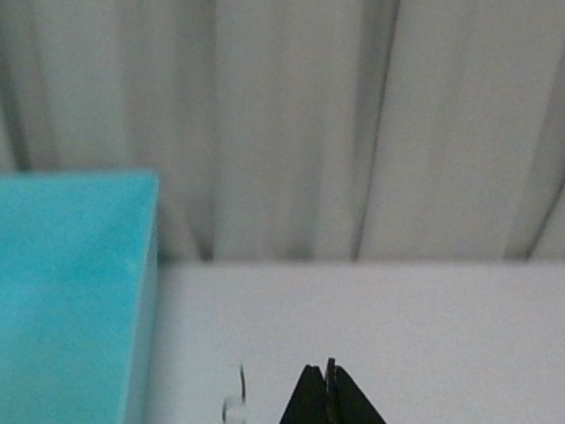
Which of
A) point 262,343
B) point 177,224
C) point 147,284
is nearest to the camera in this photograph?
point 147,284

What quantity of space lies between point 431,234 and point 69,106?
316mm

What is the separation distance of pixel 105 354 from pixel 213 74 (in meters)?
0.22

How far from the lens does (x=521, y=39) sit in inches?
18.42

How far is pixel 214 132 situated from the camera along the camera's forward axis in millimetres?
505

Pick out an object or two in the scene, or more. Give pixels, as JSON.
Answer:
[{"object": "turquoise box", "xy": [115, 369]}]

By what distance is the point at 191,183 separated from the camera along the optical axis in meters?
0.54

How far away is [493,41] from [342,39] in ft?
0.35

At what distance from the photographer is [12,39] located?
1.513 feet

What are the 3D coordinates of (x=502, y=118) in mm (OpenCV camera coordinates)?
(166, -71, 502)

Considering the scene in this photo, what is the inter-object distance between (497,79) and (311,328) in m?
0.23

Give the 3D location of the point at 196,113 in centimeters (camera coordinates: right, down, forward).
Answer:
(-6.6, -7.6, 50.3)

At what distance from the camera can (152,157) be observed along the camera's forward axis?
51.4 cm

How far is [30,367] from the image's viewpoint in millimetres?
449

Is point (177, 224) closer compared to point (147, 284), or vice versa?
point (147, 284)

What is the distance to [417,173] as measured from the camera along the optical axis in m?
0.53

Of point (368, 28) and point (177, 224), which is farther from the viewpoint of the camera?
point (177, 224)

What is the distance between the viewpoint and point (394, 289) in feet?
1.80
